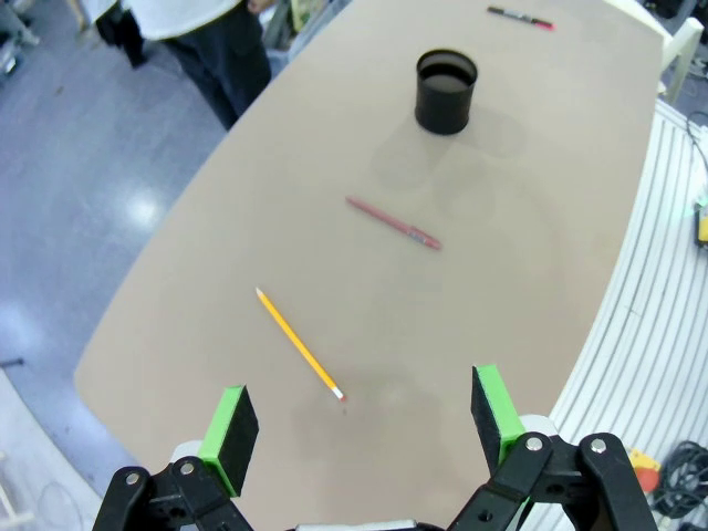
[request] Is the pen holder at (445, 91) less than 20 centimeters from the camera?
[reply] No
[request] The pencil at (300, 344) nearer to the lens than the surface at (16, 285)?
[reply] Yes
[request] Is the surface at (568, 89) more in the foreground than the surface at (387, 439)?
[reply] No
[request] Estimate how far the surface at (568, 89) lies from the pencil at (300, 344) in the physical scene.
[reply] 58.4 centimeters or so.
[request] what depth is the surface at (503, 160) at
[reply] 53.4 centimeters.
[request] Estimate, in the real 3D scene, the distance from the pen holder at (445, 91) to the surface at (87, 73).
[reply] My estimate is 279.8 centimeters.
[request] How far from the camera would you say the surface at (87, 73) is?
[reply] I'd estimate 206.9 centimeters.
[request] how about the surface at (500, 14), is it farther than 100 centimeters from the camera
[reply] No
